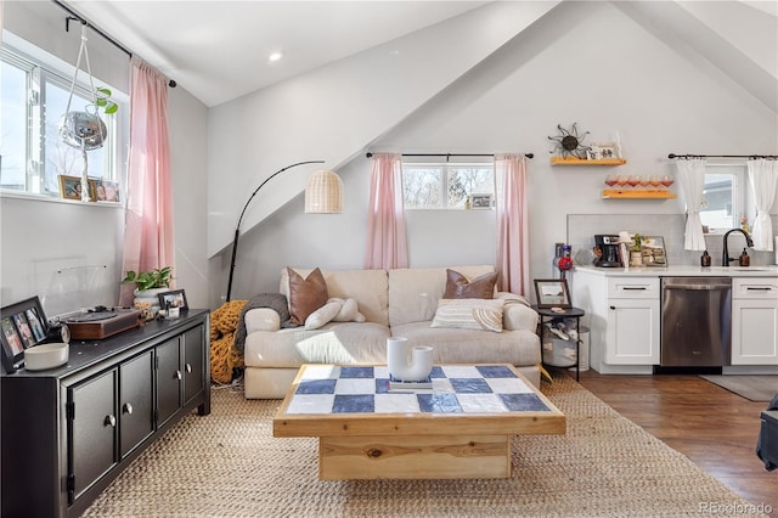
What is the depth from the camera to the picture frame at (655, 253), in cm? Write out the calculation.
Edges: (654, 235), (654, 266)
Actual size across the line of sight ~ 29.1 cm
Size in pixels = 266 - 235 = 31 px
Focal length ~ 450 px
Depth = focal length * actual size / size in pixels = 450 * 29.1 / 31 = 422.4 cm
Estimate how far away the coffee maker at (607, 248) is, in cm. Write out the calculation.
Edges: (607, 234), (607, 267)
Actual size across the line of sight ~ 31.2 cm
Size in pixels = 267 - 234 = 33 px
Depth = focal length * actual size / size in pixels = 450 * 31.2 / 33 = 425.5 cm
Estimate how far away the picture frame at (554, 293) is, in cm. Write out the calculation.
Edges: (535, 294), (570, 294)
Actual size across the line of sight ~ 31.4 cm
Size in pixels = 570 - 535 = 35 px
Depth = focal length * actual size / size in pixels = 450 * 31.4 / 35 = 403.7 cm
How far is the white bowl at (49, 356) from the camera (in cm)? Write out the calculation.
Edges: (23, 360), (69, 353)
Actual size across the line of sight ~ 17.1 cm
Size in pixels = sqrt((69 - 23)**2 + (360 - 353)**2) = 47 px
Depth = focal length * actual size / size in pixels = 450 * 17.1 / 47 = 163.7 cm
